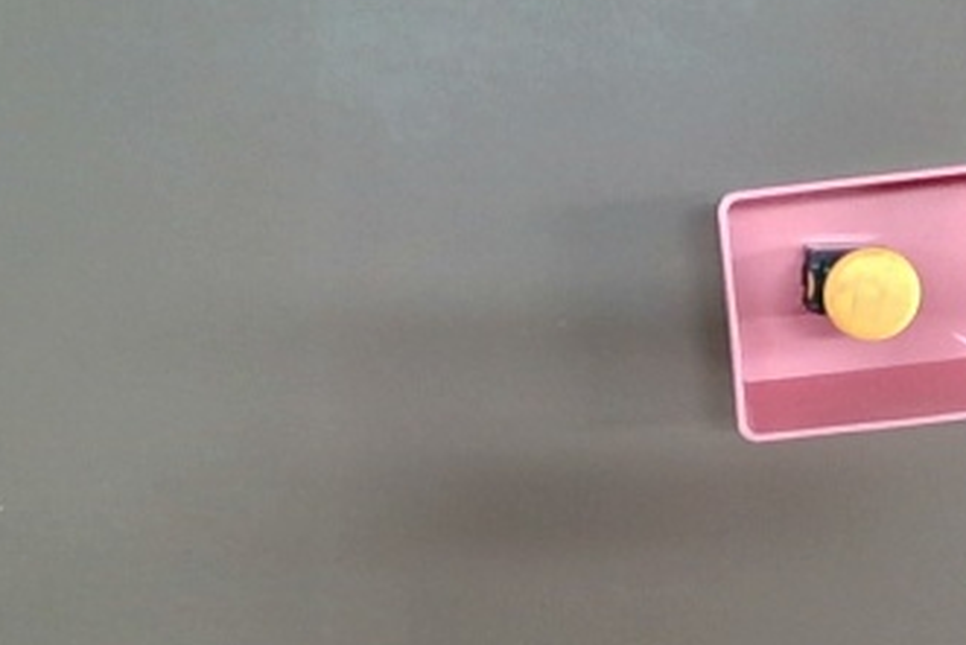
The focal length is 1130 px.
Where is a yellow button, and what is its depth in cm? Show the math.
Pixel: (871, 296)
Edges: (824, 293), (920, 293)
Apparent span = 920 - 824 = 96 px
Actual span ~ 3.9 cm
Distance = focal length * actual span / apparent span = 1130 * 3.9 / 96 = 45.9 cm
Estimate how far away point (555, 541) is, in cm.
57.5
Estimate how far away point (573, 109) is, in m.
0.535
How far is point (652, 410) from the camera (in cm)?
56.1
